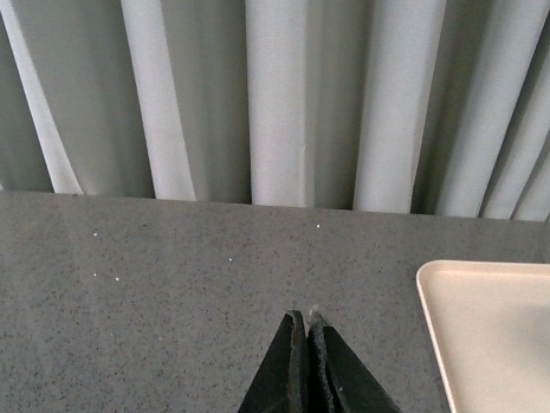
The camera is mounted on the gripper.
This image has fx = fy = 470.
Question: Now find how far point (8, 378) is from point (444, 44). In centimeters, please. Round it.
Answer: 51

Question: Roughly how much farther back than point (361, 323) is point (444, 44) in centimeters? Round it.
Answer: 7

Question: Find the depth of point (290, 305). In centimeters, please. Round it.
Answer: 45

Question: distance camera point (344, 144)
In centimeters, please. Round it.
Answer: 58

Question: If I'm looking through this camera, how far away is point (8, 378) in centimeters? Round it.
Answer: 36

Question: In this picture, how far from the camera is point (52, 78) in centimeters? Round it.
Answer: 51

